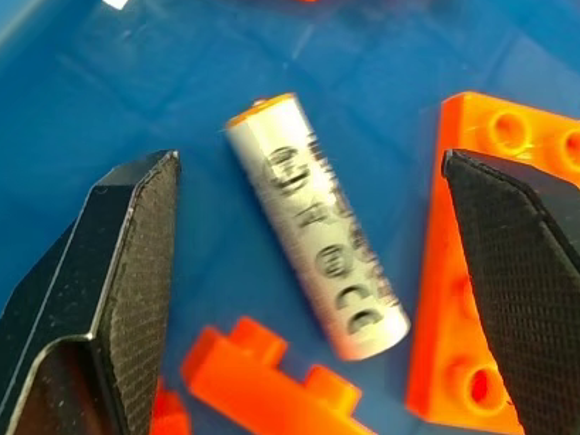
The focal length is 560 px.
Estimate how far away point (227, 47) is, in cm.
11.7
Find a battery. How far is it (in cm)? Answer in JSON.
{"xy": [316, 228], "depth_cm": 10.2}
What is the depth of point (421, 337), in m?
0.111
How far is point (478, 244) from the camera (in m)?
0.092
